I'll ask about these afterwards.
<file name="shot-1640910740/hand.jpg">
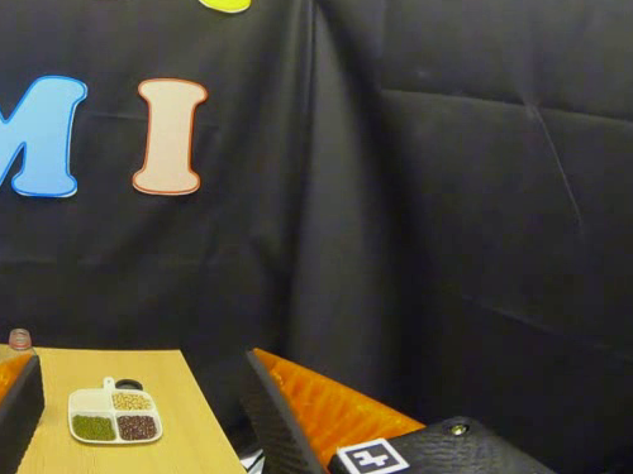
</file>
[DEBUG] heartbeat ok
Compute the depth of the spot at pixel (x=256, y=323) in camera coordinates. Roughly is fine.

1.11 m

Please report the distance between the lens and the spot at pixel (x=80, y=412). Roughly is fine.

0.55 m

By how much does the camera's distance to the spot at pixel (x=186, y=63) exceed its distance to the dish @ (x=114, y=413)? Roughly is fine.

0.25 m

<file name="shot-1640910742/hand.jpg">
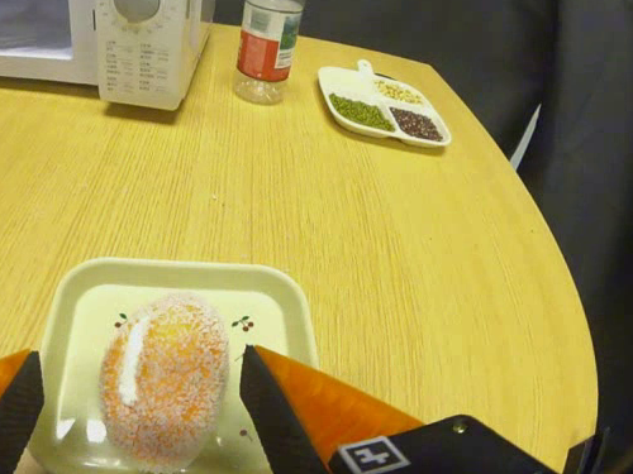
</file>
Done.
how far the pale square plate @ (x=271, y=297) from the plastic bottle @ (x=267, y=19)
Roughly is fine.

0.29 m

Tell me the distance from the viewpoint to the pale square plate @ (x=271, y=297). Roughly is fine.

0.27 m

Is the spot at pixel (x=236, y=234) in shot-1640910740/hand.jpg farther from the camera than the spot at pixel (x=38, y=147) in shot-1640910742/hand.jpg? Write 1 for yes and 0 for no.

1

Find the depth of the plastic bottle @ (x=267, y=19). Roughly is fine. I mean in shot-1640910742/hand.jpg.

0.34 m

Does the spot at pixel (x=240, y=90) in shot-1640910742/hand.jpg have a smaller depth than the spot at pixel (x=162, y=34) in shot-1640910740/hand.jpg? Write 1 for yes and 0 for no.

1

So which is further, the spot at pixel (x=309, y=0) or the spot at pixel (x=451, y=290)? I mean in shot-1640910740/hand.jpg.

the spot at pixel (x=309, y=0)

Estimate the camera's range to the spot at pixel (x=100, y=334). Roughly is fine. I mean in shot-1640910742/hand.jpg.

0.21 m

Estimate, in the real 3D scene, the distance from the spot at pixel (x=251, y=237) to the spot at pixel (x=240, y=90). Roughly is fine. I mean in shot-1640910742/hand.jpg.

0.22 m

